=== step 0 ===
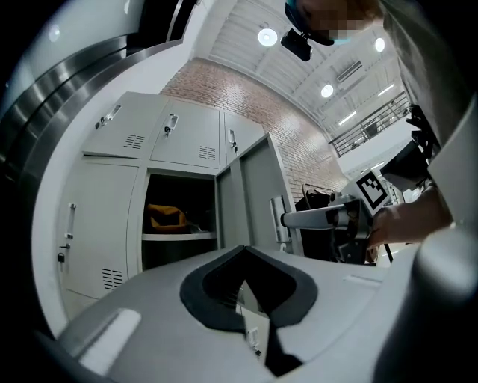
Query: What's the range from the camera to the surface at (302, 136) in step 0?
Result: 228.7 centimetres
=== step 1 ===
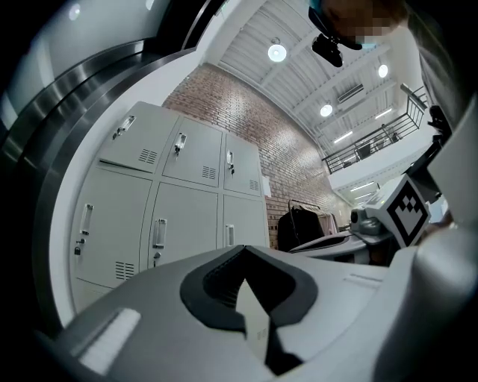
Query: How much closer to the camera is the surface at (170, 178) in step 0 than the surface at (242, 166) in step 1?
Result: 32.1 centimetres
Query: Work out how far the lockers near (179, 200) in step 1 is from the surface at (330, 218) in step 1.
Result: 184.2 centimetres
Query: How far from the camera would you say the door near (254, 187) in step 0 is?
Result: 28.3 centimetres
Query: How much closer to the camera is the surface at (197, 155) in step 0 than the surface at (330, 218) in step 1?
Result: 93.0 centimetres
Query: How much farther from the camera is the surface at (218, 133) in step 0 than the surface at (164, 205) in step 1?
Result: 12.3 centimetres
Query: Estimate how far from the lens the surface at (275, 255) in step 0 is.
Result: 8.3 centimetres
